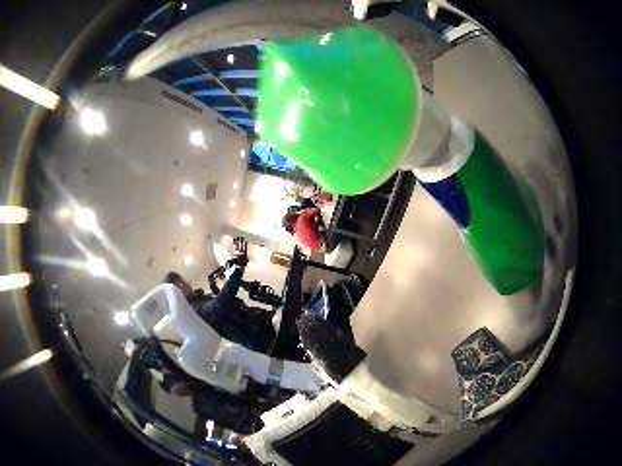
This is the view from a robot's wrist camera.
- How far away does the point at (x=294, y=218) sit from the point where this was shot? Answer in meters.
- About 2.152m
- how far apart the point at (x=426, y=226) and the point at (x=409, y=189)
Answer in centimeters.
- About 119.7cm
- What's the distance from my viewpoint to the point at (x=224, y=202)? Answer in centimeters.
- About 538.2cm
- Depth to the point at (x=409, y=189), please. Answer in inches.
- About 46.4in
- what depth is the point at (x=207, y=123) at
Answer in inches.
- About 123.8in
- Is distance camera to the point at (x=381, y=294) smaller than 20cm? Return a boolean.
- False
